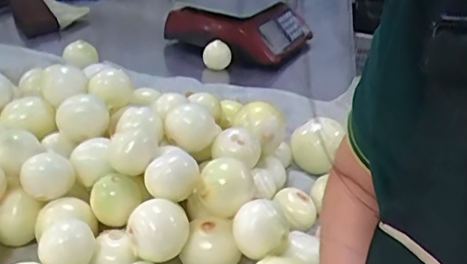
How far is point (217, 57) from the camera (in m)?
1.32
